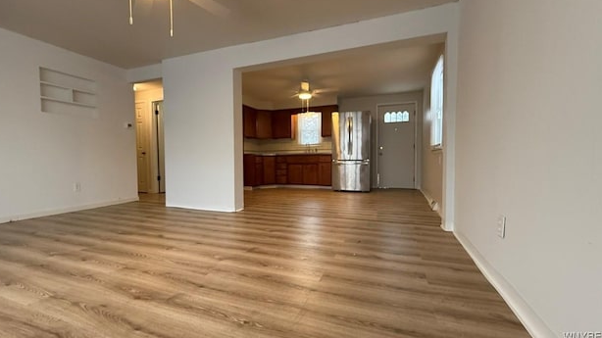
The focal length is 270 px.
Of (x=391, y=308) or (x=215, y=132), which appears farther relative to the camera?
(x=215, y=132)

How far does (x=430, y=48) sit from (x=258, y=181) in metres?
4.71

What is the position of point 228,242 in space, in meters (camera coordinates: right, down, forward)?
(-0.63, 0.64, 2.34)

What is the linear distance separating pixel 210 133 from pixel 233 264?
242 centimetres

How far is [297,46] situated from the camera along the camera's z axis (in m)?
3.26

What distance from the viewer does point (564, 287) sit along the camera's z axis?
93cm

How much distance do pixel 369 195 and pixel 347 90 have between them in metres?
2.47

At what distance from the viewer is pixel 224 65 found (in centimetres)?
368

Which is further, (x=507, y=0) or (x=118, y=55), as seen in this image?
(x=118, y=55)

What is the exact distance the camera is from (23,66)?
333 centimetres

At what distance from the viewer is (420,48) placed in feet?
12.4

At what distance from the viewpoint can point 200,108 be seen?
3.86 meters

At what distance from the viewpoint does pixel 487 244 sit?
1675mm

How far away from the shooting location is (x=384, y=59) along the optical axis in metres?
4.19

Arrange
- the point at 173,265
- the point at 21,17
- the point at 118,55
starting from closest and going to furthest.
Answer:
the point at 173,265 < the point at 21,17 < the point at 118,55

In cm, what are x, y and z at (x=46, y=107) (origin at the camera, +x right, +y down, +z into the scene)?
(-350, -85, 367)

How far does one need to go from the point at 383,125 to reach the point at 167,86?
4.85 m

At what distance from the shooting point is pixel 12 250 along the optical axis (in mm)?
2137

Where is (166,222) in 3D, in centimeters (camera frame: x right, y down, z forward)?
(-156, 62, 309)

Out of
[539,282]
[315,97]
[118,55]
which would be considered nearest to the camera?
[539,282]

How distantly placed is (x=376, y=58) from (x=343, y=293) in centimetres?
372

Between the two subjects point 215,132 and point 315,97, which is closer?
point 215,132

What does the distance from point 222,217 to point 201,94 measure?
1806 millimetres
